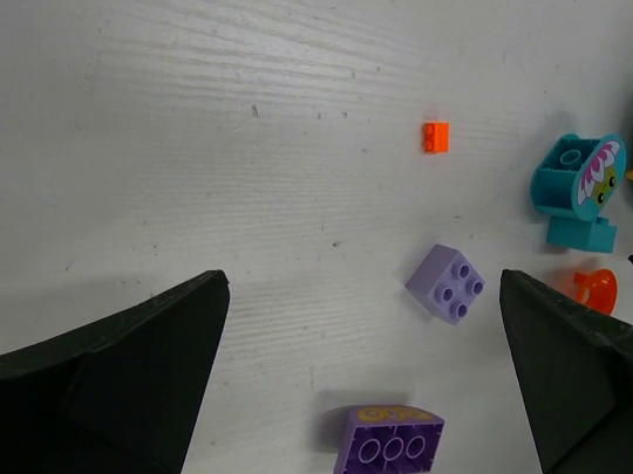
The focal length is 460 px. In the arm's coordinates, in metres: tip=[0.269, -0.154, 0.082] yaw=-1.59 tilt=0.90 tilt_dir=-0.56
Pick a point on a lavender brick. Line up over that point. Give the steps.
Lavender brick: pixel (446, 283)
Where the gripper would land: (278, 245)
Gap right in the image ~ 0.088 m
Gap up in the image ~ -0.028 m
Image right, in the arm's axes = (cos(yaw), sin(yaw)) = (cos(-1.59), sin(-1.59)) = (-0.019, -1.000)
Image up, in the arm's axes = (-sin(yaw), cos(yaw)) = (1.000, -0.019)
Move = gap right * image right + gap up * image up = 0.088 * (-0.019, -1.000) + (-0.028) * (1.000, -0.019) = (-0.030, -0.087) m
New position = tip + move = (0.269, -0.154) + (-0.030, -0.087) = (0.239, -0.241) m
Length of the move = sqrt((-0.030)**2 + (-0.087)**2) = 0.092 m
Lined up before the move (within 0.02 m)? 0.092 >= 0.02, so no
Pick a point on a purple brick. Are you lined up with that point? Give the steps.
Purple brick: pixel (389, 446)
Where the gripper would land: (278, 245)
Gap right in the image ~ 0.053 m
Gap up in the image ~ -0.114 m
Image right, in the arm's axes = (cos(yaw), sin(yaw)) = (cos(-1.59), sin(-1.59)) = (-0.019, -1.000)
Image up, in the arm's axes = (-sin(yaw), cos(yaw)) = (1.000, -0.019)
Move = gap right * image right + gap up * image up = 0.053 * (-0.019, -1.000) + (-0.114) * (1.000, -0.019) = (-0.115, -0.051) m
New position = tip + move = (0.269, -0.154) + (-0.115, -0.051) = (0.154, -0.205) m
Length of the move = sqrt((-0.115)**2 + (-0.051)**2) = 0.126 m
Lined up (within 0.02 m)? 0.126 >= 0.02, so no
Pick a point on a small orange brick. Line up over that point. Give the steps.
Small orange brick: pixel (436, 136)
Where the gripper would land: (278, 245)
Gap right in the image ~ 0.087 m
Gap up in the image ~ 0.051 m
Image right, in the arm's axes = (cos(yaw), sin(yaw)) = (cos(-1.59), sin(-1.59)) = (-0.019, -1.000)
Image up, in the arm's axes = (-sin(yaw), cos(yaw)) = (1.000, -0.019)
Move = gap right * image right + gap up * image up = 0.087 * (-0.019, -1.000) + 0.051 * (1.000, -0.019) = (0.049, -0.088) m
New position = tip + move = (0.269, -0.154) + (0.049, -0.088) = (0.318, -0.242) m
Length of the move = sqrt(0.049**2 + (-0.088)**2) = 0.101 m
Lined up before the move (within 0.02 m)? 0.101 >= 0.02, so no
